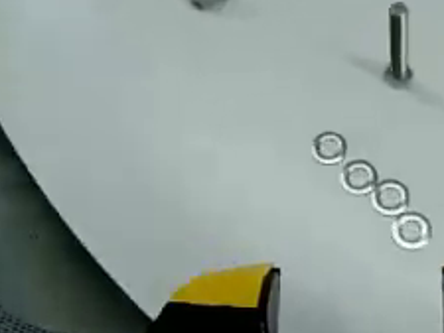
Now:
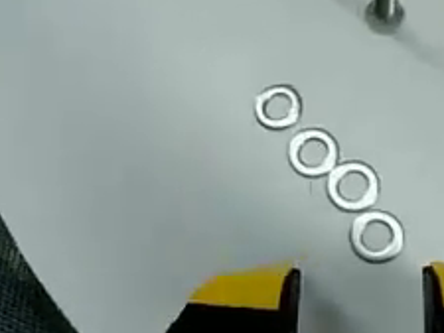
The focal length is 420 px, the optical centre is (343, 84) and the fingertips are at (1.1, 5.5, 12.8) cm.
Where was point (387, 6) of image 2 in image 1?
[400, 70]
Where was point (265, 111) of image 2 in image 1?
[319, 153]
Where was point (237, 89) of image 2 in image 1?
[294, 145]
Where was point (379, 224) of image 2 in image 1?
[413, 222]
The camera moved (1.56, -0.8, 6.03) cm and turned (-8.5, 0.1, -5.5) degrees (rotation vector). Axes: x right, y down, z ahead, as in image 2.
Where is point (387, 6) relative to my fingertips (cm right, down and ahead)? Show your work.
In image 1: (400, 70)
Lens distortion: small
With the camera's turn undone = (400, 70) rotated by (8.5, -0.1, 5.5) degrees = (404, 13)
Parallax in x = 404 − 387 = 17 px
Pixels from centre = 404 − 343 = 61 px
Depth = (focal length × move right − pixels from centre × move ahead) ÷ parallax = (420 × 1.56 − 61 × 6.03) ÷ 17 = (655.2 − 367.83) ÷ 17 = 287.37 ÷ 17 = 16.9 cm
Right of the camera = (x − centre x) × depth ÷ focal length = (387 − 343) × 16.9 ÷ 420 = 1.8 cm
Down from the camera = (y − centre y) × depth ÷ focal length = (6 − 84) × 16.9 ÷ 420 = -3.1 cm
From the fingertips = (right, down, depth) − fingertips = (1.8, -3.1, 16.9) − (1.1, 5.5, 12.8) = (0.7, -8.6, 4.1) cm
Would closing now pinch that exact spot? no
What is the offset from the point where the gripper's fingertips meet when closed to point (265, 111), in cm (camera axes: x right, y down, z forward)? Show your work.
In image 1: (319, 153)
Lens distortion: small
With the camera's turn undone = (319, 153) rotated by (8.5, -0.1, 5.5) degrees = (315, 88)
Parallax in x = 315 − 265 = 50 px
Pixels from centre = 315 − 343 = -28 px
Depth = (focal length × move right − pixels from centre × move ahead) ÷ parallax = (420 × 1.56 − (-28) × 6.03) ÷ 50 = (655.2 − (-168.84)) ÷ 50 = 824.04 ÷ 50 = 16.5 cm
Right of the camera = (x − centre x) × depth ÷ focal length = (265 − 343) × 16.5 ÷ 420 = -3.1 cm
Down from the camera = (y − centre y) × depth ÷ focal length = (111 − 84) × 16.5 ÷ 420 = 1.1 cm
From the fingertips = (right, down, depth) − fingertips = (-3.1, 1.1, 16.5) − (1.1, 5.5, 12.8) = (-4.2, -4.4, 3.7) cm
Would closing now pinch that exact spot? no
